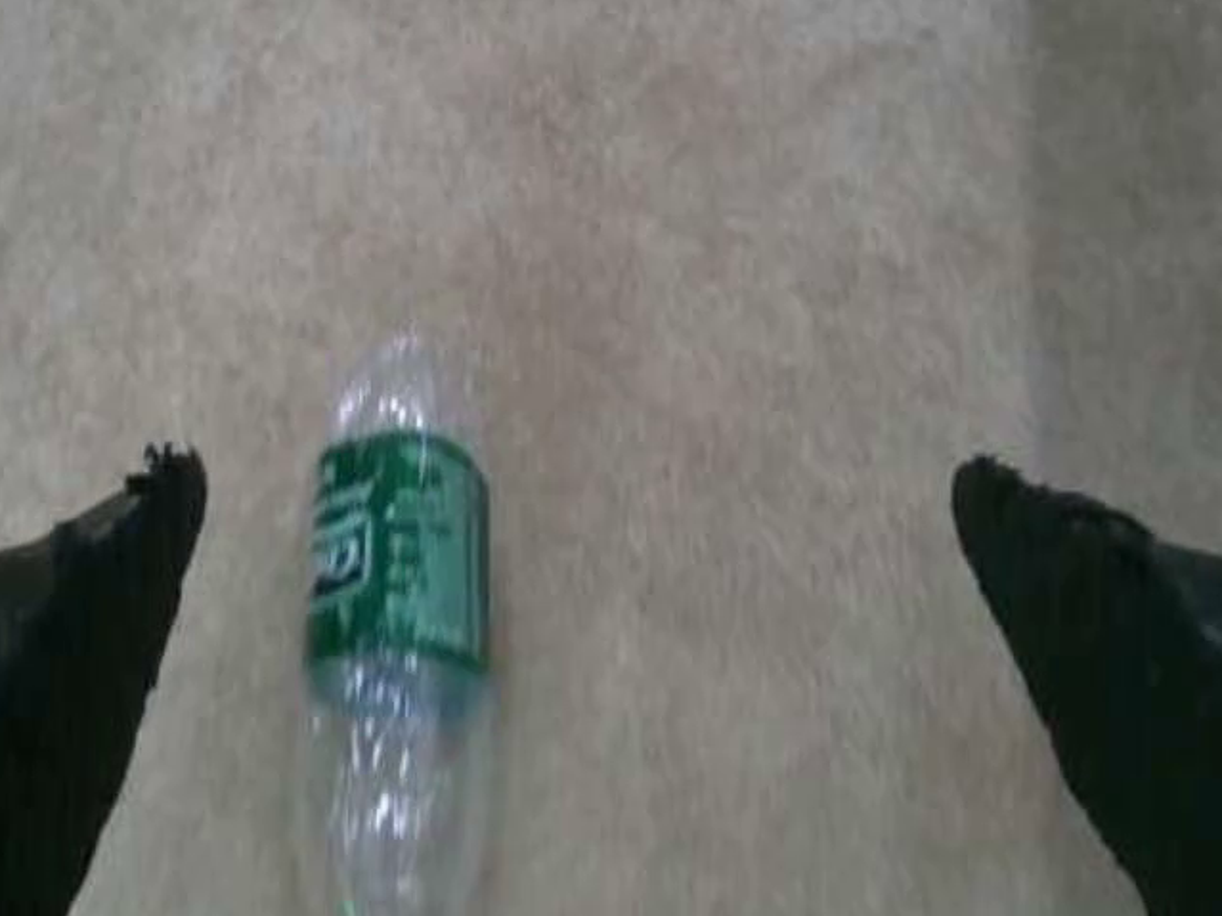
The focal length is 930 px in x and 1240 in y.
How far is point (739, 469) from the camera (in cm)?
35.5
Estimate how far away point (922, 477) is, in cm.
35.3
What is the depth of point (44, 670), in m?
0.09
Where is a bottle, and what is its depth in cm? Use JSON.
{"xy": [396, 624], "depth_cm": 26.4}
